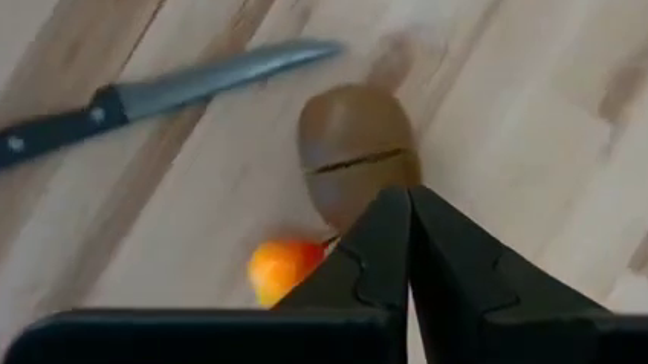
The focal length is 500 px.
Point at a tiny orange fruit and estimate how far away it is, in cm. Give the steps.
Position in the image: (283, 268)
Opposite edges: (253, 287), (308, 239)
Size in the image = √((308 - 253)² + (287 - 239)²) = 73 px
Real size ≈ 3.2 cm
Distance from the camera = focal length · real size / size in the image = 500 · 3.2 / 73 = 21.9 cm
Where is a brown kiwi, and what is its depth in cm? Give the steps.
Position in the image: (356, 153)
Opposite edges: (303, 172), (413, 136)
Size in the image = √((413 - 303)² + (172 - 136)²) = 116 px
Real size ≈ 4.9 cm
Distance from the camera = focal length · real size / size in the image = 500 · 4.9 / 116 = 21.1 cm
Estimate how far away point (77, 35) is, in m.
0.24
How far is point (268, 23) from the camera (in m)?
0.24
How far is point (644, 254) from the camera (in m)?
0.25
